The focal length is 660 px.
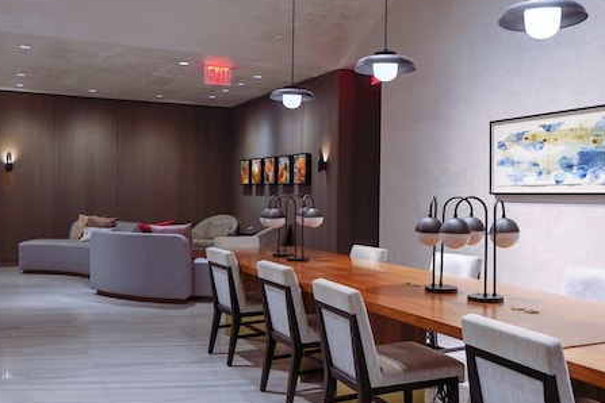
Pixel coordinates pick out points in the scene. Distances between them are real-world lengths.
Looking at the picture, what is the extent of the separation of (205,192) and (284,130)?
3199 mm

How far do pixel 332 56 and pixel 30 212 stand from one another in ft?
21.7

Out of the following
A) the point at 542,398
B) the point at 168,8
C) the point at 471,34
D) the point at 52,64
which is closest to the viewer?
the point at 542,398

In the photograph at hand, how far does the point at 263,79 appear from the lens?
10.1 m

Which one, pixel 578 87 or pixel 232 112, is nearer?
pixel 578 87

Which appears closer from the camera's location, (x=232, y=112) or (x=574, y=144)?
(x=574, y=144)

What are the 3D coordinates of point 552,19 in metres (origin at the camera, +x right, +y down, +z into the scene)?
(1.16, -0.84, 2.98)

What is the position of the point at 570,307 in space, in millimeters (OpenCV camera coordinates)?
(1335, 529, 3216)

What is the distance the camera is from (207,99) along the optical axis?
1242cm

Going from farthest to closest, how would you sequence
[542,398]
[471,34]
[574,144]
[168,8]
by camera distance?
1. [168,8]
2. [471,34]
3. [574,144]
4. [542,398]

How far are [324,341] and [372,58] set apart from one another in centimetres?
189

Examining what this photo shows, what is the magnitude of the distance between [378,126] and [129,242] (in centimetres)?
377

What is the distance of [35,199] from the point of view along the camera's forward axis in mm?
12075

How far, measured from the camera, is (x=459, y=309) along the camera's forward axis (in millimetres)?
3130

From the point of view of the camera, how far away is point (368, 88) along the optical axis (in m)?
9.24

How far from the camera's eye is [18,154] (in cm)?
1197

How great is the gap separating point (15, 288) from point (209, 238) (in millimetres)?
3718

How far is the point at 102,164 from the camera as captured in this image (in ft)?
41.3

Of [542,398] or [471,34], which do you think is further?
[471,34]

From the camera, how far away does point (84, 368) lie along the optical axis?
5.07 meters

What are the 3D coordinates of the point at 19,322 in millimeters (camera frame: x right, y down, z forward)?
(-2897, 1242, 6827)

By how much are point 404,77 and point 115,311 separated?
4242 millimetres

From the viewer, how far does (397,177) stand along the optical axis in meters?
7.63
